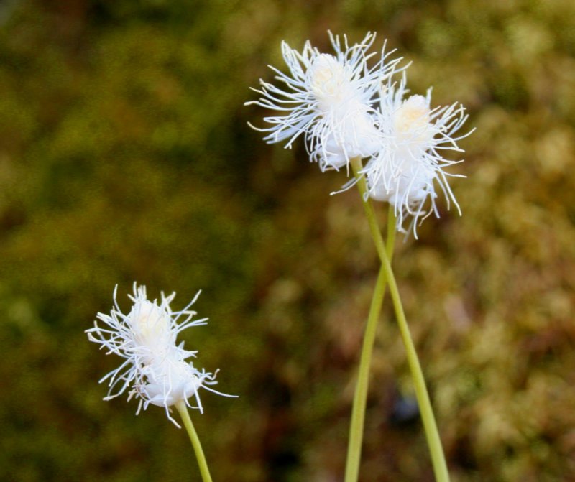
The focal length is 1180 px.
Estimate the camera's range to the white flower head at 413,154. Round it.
6 inches

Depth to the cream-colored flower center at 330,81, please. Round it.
7 inches

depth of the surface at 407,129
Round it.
6 inches

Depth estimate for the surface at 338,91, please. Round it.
7 inches

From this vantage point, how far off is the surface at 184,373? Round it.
6 inches

